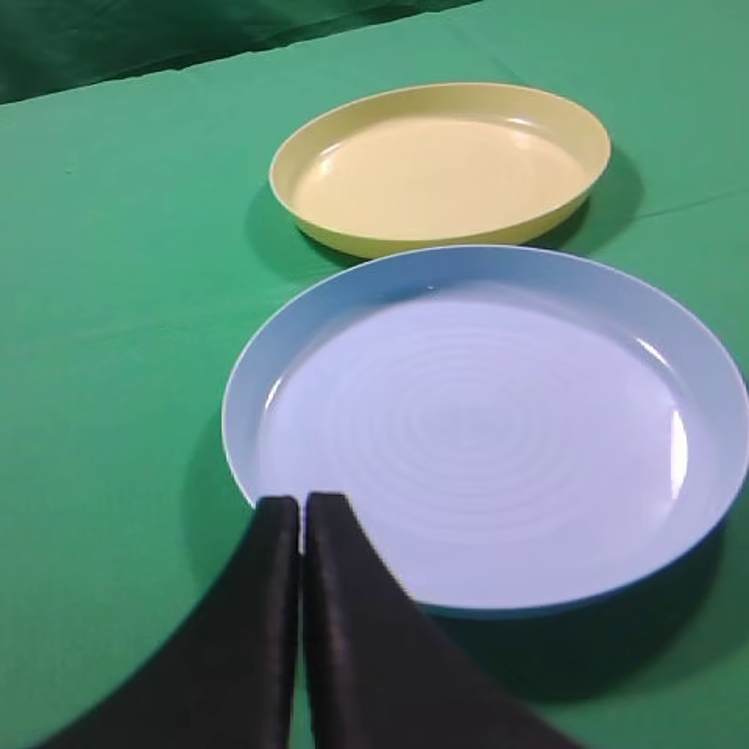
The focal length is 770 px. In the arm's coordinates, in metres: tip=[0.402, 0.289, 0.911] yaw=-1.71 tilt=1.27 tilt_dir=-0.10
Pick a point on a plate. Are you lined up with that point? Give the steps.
Plate: pixel (528, 420)
Going straight down, the gripper lands: below the image
Offset right in the image ≈ 0.078 m
Offset up in the image ≈ 0.154 m
Image right, in the arm's axes = (cos(yaw), sin(yaw)) = (cos(-1.71), sin(-1.71)) = (-0.139, -0.990)
Image up, in the arm's axes = (-sin(yaw), cos(yaw)) = (0.990, -0.139)
Move = offset right × image right + offset up × image up = 0.078 × (-0.139, -0.990) + 0.154 × (0.990, -0.139) = (0.142, -0.099) m
New position = tip + move = (0.402, 0.289) + (0.142, -0.099) = (0.544, 0.190) m
Length of the move = √(0.142² + (-0.099)²) = 0.173 m
Lined up (within 0.02 m)? 0.173 ≥ 0.02, so no
